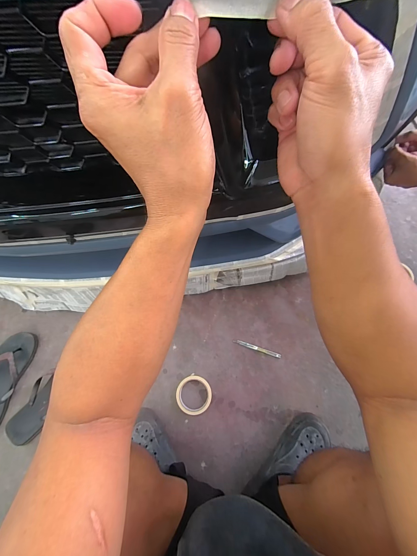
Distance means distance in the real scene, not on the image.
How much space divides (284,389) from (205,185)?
0.676m

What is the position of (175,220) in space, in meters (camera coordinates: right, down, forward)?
(-0.023, -0.040, 0.168)

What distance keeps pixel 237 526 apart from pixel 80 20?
18.58 inches

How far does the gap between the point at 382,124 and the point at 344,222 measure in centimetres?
23.2

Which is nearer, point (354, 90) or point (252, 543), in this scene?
point (354, 90)

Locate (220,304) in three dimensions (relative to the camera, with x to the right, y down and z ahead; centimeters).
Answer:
(3.9, 8.5, 75.5)

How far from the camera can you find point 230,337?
2.375 feet

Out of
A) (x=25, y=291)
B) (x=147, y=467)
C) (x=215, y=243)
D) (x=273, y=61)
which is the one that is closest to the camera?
(x=273, y=61)

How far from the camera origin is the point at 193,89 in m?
0.136

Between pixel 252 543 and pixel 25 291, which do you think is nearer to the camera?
pixel 252 543

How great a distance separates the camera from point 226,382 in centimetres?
68.4

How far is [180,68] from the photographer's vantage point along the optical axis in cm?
13.1

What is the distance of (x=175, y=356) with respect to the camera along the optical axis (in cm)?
70.6

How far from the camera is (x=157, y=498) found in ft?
1.115

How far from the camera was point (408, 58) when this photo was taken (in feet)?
0.729

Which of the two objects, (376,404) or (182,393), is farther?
(182,393)

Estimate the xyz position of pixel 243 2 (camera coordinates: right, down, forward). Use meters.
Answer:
(0.022, -0.172, 0.150)

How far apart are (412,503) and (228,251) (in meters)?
0.465

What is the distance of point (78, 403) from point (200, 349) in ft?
1.750

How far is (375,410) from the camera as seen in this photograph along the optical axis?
23.3 centimetres

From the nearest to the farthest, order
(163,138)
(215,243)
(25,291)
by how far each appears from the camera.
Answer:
(163,138)
(215,243)
(25,291)

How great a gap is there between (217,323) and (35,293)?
0.509 metres

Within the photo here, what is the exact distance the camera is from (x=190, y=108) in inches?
5.35
